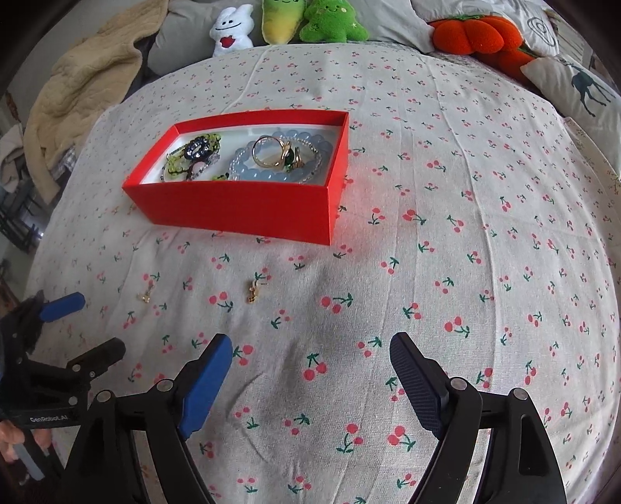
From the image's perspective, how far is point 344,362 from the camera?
0.421 feet

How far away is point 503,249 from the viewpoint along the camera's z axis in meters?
0.14

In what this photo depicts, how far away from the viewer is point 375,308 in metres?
0.14

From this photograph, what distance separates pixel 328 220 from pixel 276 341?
0.08 meters

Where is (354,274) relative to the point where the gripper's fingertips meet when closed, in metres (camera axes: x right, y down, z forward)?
(0.026, -0.035, 0.020)

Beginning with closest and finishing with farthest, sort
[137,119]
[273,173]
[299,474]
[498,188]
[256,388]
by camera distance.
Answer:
[299,474] → [256,388] → [273,173] → [498,188] → [137,119]

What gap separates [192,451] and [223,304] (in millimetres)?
103

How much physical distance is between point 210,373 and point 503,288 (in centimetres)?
18.9

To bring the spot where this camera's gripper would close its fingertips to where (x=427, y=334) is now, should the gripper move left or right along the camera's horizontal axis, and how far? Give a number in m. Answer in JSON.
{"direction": "right", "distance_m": 0.068}

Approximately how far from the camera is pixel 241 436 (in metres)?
0.11

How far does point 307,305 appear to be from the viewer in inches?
5.78

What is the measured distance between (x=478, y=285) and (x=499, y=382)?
0.07 metres

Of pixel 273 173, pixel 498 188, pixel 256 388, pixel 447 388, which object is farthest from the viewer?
pixel 498 188

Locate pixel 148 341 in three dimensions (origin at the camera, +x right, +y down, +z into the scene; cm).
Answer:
(-12.3, 5.2, 14.4)

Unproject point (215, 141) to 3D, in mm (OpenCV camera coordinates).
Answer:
(-85, -115, 175)

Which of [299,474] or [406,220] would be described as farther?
[406,220]

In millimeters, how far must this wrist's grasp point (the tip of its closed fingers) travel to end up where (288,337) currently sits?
18

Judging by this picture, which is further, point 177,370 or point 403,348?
point 177,370

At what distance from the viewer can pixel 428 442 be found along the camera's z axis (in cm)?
9.8

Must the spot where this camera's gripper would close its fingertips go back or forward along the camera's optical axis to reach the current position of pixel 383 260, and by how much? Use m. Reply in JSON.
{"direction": "forward", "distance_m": 0.022}

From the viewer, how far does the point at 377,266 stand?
0.493 ft

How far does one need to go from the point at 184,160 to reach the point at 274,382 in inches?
7.52

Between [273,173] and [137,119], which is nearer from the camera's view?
[273,173]

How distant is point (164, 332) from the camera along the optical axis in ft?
0.48

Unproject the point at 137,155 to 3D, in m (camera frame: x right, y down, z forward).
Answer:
(-0.259, -0.174, 0.255)

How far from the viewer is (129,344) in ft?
0.47
